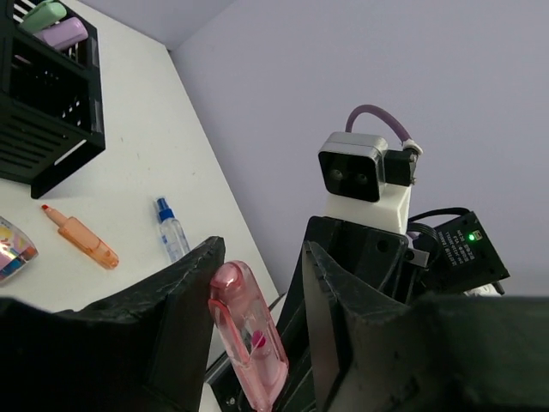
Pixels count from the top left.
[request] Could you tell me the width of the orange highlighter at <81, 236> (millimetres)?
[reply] 26 mm.
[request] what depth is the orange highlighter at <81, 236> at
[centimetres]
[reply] 41.5 cm.
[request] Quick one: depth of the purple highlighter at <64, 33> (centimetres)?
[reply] 37.5 cm.
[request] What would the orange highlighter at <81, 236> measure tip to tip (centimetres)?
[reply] 11.3 cm.
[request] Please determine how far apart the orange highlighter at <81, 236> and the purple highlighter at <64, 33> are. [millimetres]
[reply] 235 mm.
